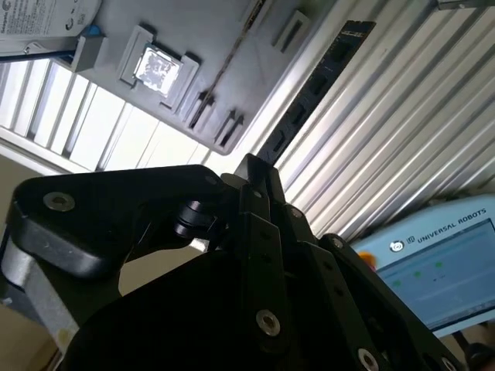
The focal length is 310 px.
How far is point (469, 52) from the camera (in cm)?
29.7
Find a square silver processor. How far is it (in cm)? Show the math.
Location: (157, 69)
Opposite edges: (140, 61), (175, 80)
Apparent size = sqrt((175 - 140)^2 + (80 - 61)^2) = 40 px
Actual size ≈ 3.5 cm
Depth = focal length * actual size / apparent size = 310 * 3.5 / 40 = 27.1 cm
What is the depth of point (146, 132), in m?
0.335
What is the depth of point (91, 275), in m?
0.066
